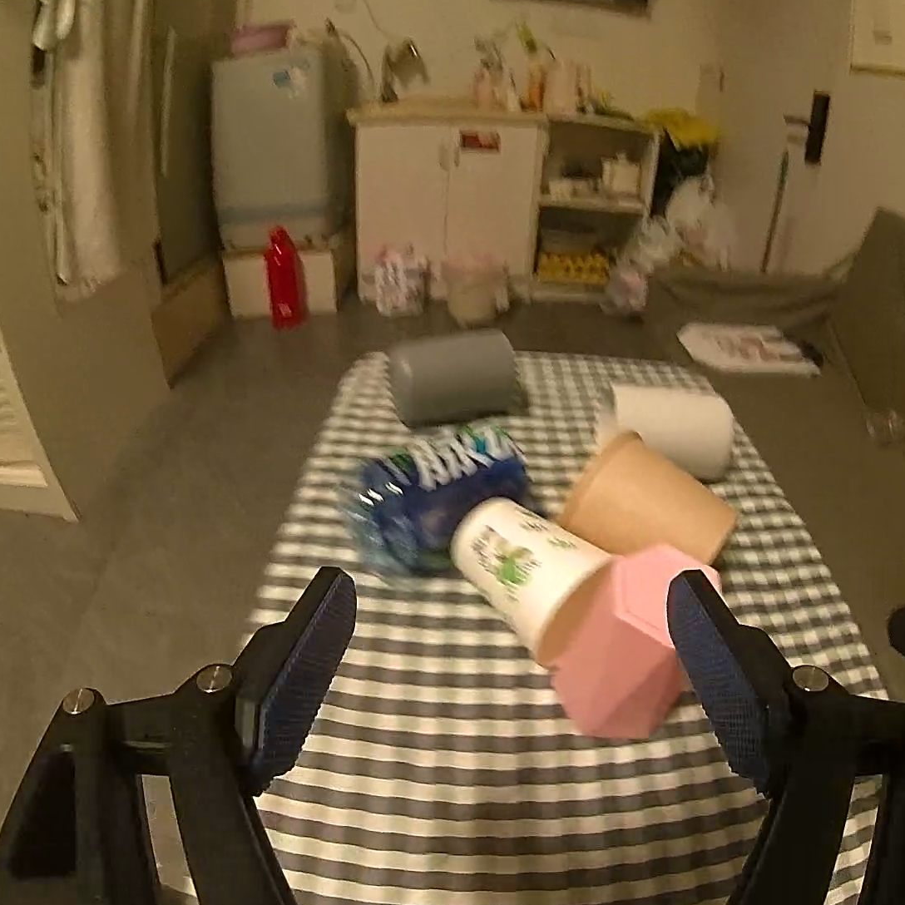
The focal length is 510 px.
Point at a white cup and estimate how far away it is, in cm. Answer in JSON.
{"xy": [536, 572], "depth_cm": 24.2}
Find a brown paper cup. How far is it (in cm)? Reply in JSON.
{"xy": [633, 501], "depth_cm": 27.7}
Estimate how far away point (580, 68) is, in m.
1.682
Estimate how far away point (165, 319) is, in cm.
138.6
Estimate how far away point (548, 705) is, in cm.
24.4
